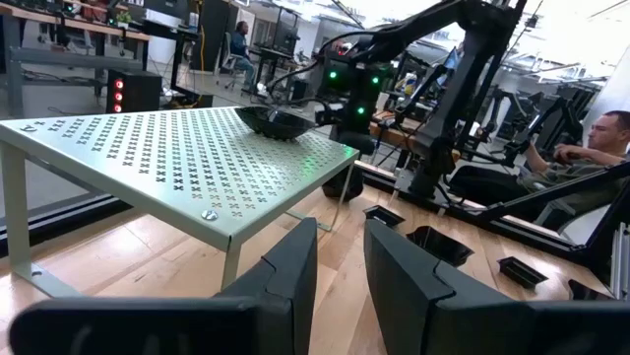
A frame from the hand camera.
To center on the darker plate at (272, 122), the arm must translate left.
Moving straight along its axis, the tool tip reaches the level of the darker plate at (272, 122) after 28.9 cm.
